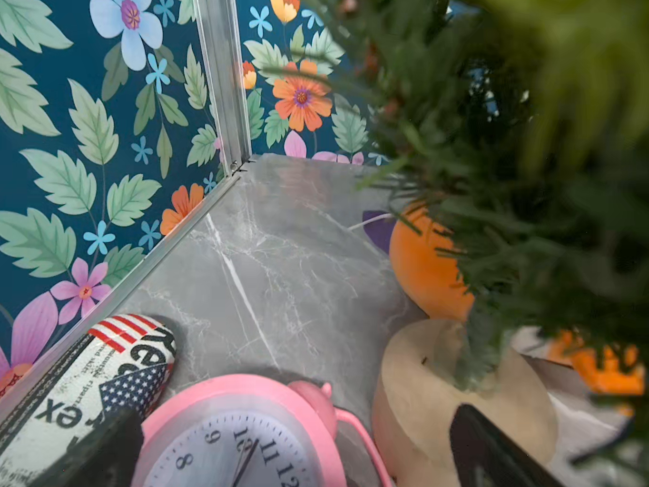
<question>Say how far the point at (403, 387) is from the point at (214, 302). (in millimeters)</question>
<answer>Approx. 169 millimeters</answer>
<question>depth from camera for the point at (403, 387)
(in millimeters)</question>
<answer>Approx. 160 millimeters</answer>
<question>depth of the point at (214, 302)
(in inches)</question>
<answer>Approx. 10 inches</answer>
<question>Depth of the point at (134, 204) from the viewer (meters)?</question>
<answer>Approx. 0.33 meters</answer>
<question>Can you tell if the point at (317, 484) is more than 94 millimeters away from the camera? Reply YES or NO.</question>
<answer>YES</answer>
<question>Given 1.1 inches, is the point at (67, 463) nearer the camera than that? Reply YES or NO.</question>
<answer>NO</answer>
